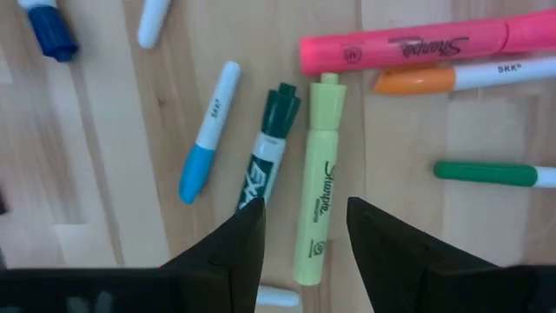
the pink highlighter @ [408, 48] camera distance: 133 millimeters.
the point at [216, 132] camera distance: 163 millimeters.
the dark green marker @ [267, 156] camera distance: 154 millimeters.
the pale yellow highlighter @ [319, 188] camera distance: 153 millimeters.
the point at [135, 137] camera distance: 180 millimeters.
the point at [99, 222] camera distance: 199 millimeters.
